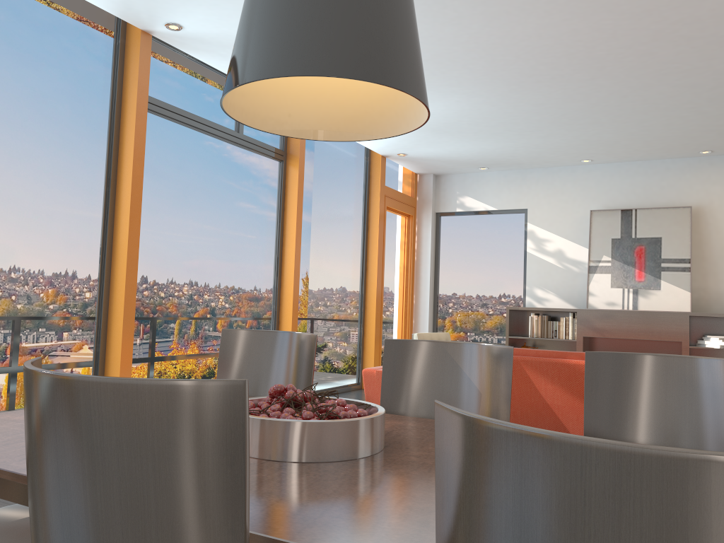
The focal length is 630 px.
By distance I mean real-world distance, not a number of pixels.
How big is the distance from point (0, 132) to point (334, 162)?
426cm

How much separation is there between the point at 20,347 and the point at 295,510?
3.73 meters

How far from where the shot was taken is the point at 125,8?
14.7 ft

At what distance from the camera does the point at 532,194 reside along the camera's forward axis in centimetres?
892

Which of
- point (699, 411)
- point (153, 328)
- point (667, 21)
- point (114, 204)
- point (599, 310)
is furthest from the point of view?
point (599, 310)

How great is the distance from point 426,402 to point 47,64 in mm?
3692

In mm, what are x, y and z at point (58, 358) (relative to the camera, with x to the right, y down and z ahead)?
(-2137, 648, 4412)

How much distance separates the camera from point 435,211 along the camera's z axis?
31.5 ft

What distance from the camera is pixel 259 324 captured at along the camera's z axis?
6438 millimetres

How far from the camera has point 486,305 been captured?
30.2 feet

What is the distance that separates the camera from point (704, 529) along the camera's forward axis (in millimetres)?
527

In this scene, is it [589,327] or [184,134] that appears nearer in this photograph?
[184,134]

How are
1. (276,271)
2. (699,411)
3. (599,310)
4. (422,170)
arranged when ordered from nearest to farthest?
(699,411), (276,271), (599,310), (422,170)

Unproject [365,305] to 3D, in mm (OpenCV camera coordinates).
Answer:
(52, 525, 8422)

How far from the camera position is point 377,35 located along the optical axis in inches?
59.0

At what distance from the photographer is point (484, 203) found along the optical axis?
30.3ft

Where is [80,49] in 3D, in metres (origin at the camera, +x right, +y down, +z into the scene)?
(-2.05, -1.58, 4.57)

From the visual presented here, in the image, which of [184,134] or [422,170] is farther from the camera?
[422,170]

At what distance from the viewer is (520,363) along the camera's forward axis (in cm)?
402

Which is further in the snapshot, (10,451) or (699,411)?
(699,411)

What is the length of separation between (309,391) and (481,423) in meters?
1.09

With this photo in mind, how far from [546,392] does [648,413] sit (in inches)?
81.1

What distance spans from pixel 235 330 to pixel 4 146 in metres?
2.50
